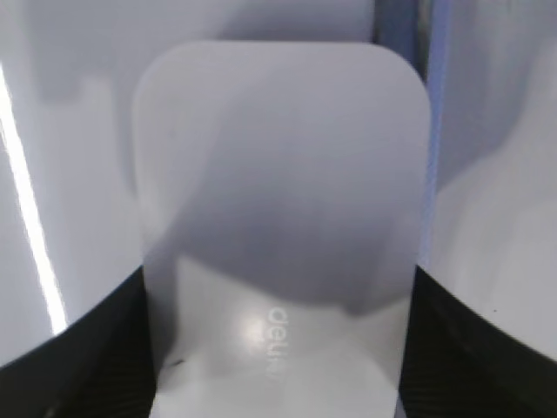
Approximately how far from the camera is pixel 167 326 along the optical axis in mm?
102

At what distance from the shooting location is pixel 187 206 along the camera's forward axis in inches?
3.66

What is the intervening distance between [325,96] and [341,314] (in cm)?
5.0

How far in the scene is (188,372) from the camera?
106 mm

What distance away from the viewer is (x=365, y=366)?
0.105 meters

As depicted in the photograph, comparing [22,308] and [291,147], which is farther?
[22,308]

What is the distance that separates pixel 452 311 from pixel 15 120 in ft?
0.389

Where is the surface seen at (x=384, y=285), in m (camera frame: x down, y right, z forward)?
(0.021, 0.024, 0.098)

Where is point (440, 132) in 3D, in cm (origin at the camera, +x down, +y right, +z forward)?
(-1.8, 4.8, 12.8)

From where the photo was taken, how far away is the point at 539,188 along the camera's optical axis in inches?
5.26

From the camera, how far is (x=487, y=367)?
6.9cm

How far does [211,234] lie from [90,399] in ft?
0.125

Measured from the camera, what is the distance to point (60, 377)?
0.067m

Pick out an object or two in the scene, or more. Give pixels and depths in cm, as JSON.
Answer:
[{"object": "eraser", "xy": [284, 227], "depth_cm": 9.4}]

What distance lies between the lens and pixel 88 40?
0.108 m

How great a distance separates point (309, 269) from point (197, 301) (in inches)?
1.06

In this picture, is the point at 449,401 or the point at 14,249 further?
the point at 14,249
